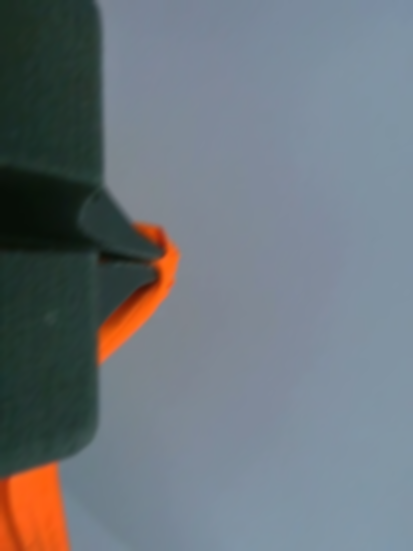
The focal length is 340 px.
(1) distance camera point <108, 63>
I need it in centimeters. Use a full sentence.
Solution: The estimated depth of point <108, 63> from the camera is 64.4 cm.
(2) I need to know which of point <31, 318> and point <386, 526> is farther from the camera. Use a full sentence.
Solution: Comparing point <386, 526> and point <31, 318>, the more distant object is point <386, 526>.
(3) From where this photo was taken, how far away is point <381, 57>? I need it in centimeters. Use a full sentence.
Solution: Along the camera's viewing axis, point <381, 57> is 44.1 cm out.
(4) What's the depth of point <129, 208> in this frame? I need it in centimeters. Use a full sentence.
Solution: The distance from the camera to point <129, 208> is 66.1 cm.
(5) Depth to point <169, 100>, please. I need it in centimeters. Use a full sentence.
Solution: The photo places point <169, 100> at a depth of 58.2 cm.
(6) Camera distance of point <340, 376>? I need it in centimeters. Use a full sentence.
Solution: Looking through the camera, point <340, 376> is about 50.5 cm away.
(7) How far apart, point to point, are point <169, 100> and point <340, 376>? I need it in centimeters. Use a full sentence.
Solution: As the crow flies, point <169, 100> to point <340, 376> is 53.3 cm.
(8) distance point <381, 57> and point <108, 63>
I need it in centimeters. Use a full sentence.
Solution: The distance of point <381, 57> from point <108, 63> is about 48.1 cm.
